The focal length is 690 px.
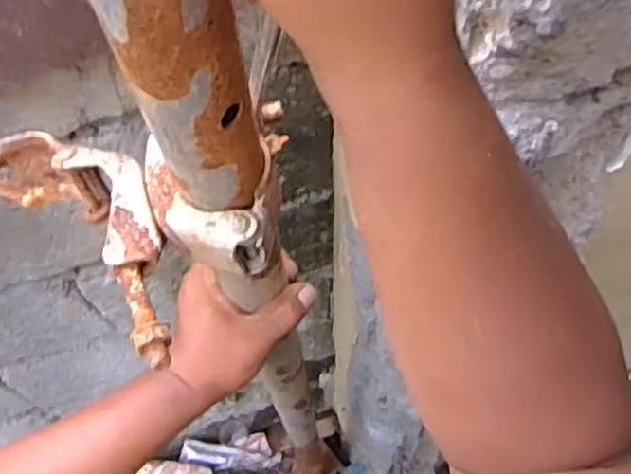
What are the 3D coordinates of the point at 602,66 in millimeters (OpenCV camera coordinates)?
(162, -95, 403)

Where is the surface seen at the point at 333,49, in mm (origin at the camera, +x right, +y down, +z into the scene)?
(5, -52, 198)

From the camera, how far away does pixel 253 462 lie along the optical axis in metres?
1.62

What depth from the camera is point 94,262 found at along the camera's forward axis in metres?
0.78

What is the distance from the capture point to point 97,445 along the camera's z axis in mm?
433

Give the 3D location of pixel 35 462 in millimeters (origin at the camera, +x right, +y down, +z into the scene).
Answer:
(-172, 139, 417)

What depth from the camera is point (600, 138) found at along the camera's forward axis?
495 millimetres

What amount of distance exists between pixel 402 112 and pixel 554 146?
0.865 ft

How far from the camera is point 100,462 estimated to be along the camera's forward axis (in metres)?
0.43

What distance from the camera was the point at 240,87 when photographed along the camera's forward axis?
0.934ft

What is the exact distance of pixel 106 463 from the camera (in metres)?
0.43

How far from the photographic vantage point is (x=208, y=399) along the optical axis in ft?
1.58

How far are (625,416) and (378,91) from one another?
188 mm

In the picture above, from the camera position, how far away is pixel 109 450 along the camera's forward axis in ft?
1.43
